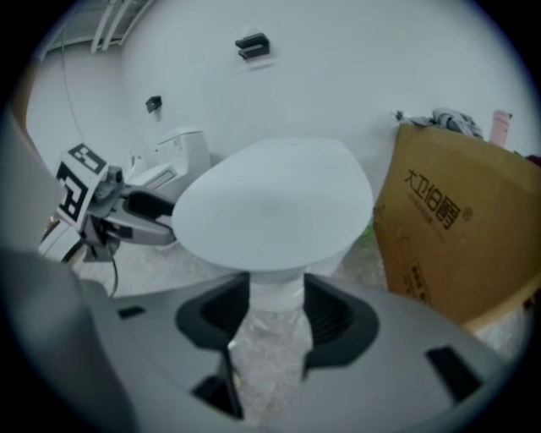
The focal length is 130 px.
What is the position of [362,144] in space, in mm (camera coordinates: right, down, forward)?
(514, -398, 595)

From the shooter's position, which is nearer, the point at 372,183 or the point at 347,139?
the point at 347,139

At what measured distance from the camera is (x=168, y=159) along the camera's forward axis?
2.336 feet

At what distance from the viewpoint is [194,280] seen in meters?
0.545

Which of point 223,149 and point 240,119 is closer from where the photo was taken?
point 240,119

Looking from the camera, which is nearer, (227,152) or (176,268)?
(176,268)

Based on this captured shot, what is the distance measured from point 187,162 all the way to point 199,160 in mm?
94

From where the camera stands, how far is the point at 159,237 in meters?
0.127

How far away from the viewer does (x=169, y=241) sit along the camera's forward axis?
0.138 m

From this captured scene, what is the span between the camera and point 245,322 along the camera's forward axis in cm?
40.2

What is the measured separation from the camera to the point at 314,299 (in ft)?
0.273

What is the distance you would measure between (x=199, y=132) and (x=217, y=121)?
195 millimetres

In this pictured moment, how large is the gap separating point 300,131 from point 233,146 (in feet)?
1.641

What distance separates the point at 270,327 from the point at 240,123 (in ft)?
3.714

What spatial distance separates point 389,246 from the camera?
51.7cm

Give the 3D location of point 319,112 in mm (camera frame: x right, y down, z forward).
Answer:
(258, -557, 577)

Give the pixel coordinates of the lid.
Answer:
(275, 206)

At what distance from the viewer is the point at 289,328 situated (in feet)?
1.247
